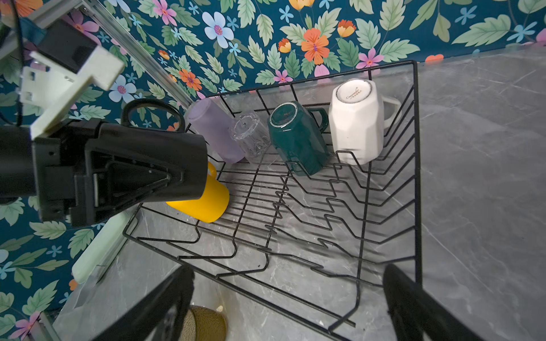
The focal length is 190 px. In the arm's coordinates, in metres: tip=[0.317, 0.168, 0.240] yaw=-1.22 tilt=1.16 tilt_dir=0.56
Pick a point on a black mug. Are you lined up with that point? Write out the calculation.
Black mug: at (154, 139)
Where the gripper would land if it went straight down: (353, 301)
Error right in the image ≈ -0.139 m
Error up in the image ≈ 0.122 m
Image right, in the arm's axes = (cos(yaw), sin(yaw)) = (cos(-1.22), sin(-1.22)) = (0.344, -0.939)
Image up, in the arm's axes = (-sin(yaw), cos(yaw)) = (0.939, 0.344)
Move = error right · image right + error up · image up = -0.139 · (0.344, -0.939) + 0.122 · (0.939, 0.344) = (0.067, 0.172) m
Target = tip + move = (0.317, 0.168) + (0.067, 0.172) = (0.384, 0.340) m
Distance to move = √(0.067² + 0.172²) = 0.185 m
Lined up (within 0.02 m)? 0.185 ≥ 0.02, so no
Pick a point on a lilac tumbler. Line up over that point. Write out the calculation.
Lilac tumbler: at (212, 129)
Where the gripper would land if it went straight down: (353, 301)
Error right in the image ≈ -0.200 m
Error up in the image ≈ 0.270 m
Image right, in the arm's axes = (cos(yaw), sin(yaw)) = (cos(-1.22), sin(-1.22)) = (0.344, -0.939)
Image up, in the arm's axes = (-sin(yaw), cos(yaw)) = (0.939, 0.344)
Move = error right · image right + error up · image up = -0.200 · (0.344, -0.939) + 0.270 · (0.939, 0.344) = (0.185, 0.281) m
Target = tip + move = (0.317, 0.168) + (0.185, 0.281) = (0.502, 0.449) m
Distance to move = √(0.185² + 0.281²) = 0.336 m
Lined up to begin with (within 0.02 m)? 0.336 ≥ 0.02, so no
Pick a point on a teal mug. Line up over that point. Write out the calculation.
Teal mug: at (297, 138)
Where the gripper would land if it went straight down: (353, 301)
Error right in the image ≈ -0.023 m
Error up in the image ≈ 0.184 m
Image right, in the arm's axes = (cos(yaw), sin(yaw)) = (cos(-1.22), sin(-1.22)) = (0.344, -0.939)
Image up, in the arm's axes = (-sin(yaw), cos(yaw)) = (0.939, 0.344)
Move = error right · image right + error up · image up = -0.023 · (0.344, -0.939) + 0.184 · (0.939, 0.344) = (0.165, 0.085) m
Target = tip + move = (0.317, 0.168) + (0.165, 0.085) = (0.482, 0.253) m
Distance to move = √(0.165² + 0.085²) = 0.186 m
Lined up to begin with (within 0.02 m)? 0.186 ≥ 0.02, so no
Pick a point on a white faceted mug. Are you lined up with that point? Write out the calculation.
White faceted mug: at (354, 124)
Where the gripper would land if it went straight down: (353, 301)
Error right in the image ≈ 0.057 m
Error up in the image ≈ 0.179 m
Image right, in the arm's axes = (cos(yaw), sin(yaw)) = (cos(-1.22), sin(-1.22)) = (0.344, -0.939)
Image up, in the arm's axes = (-sin(yaw), cos(yaw)) = (0.939, 0.344)
Move = error right · image right + error up · image up = 0.057 · (0.344, -0.939) + 0.179 · (0.939, 0.344) = (0.188, 0.008) m
Target = tip + move = (0.317, 0.168) + (0.188, 0.008) = (0.505, 0.176) m
Distance to move = √(0.188² + 0.008²) = 0.188 m
Lined up (within 0.02 m)? 0.188 ≥ 0.02, so no
